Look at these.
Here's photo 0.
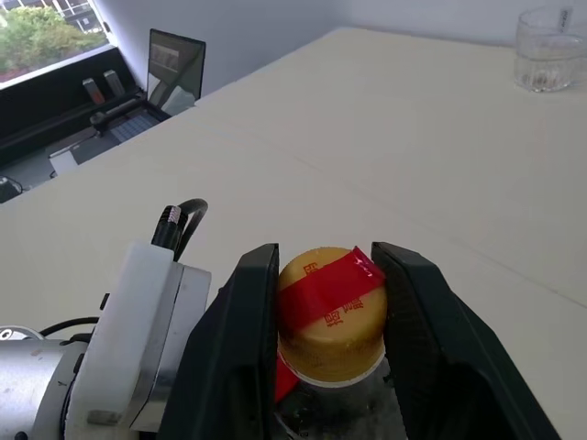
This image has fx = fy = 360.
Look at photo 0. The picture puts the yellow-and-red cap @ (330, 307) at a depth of 3.2 in.
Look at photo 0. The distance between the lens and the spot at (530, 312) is 10.6 in.
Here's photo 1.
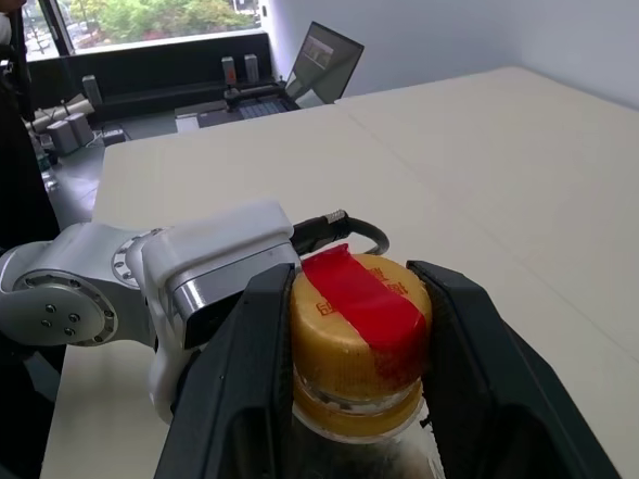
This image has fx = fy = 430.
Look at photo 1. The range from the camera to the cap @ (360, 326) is 3.1 in.
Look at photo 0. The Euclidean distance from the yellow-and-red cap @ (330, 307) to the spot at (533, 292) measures 10.7 in.
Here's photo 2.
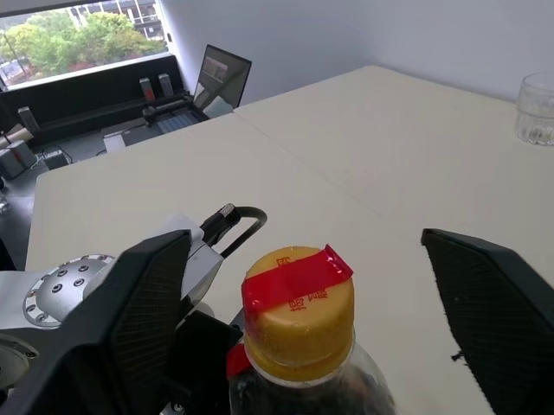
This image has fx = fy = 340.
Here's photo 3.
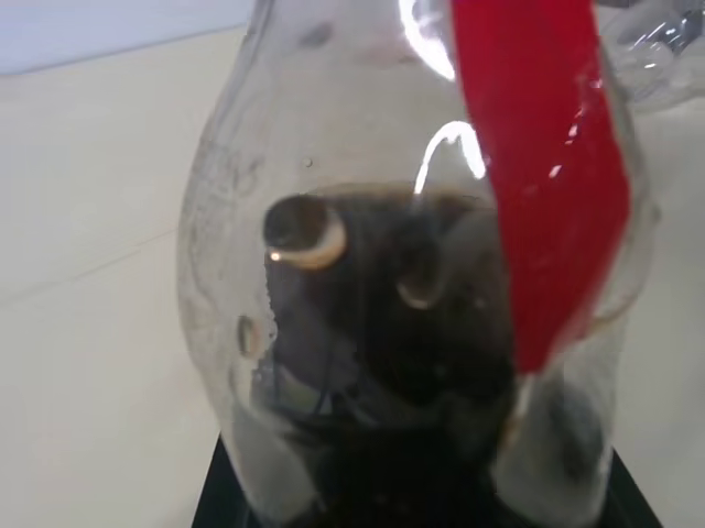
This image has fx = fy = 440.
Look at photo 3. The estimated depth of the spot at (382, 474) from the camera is 2.5 in.
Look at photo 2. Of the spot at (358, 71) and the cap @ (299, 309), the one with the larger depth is the spot at (358, 71).
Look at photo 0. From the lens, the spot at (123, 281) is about 4.0 in away.
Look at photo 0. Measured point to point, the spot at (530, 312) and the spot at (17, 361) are 12.4 in apart.
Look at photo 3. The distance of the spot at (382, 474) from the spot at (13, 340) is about 8.6 in.
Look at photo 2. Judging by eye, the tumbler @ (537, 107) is 19.0 in from the camera.
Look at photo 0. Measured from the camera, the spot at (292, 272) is 3.5 in away.
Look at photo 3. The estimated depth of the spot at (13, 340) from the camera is 8.1 in.
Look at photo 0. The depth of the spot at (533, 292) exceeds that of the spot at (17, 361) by 5.6 in.
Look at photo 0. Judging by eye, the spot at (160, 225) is 5.5 in from the camera.
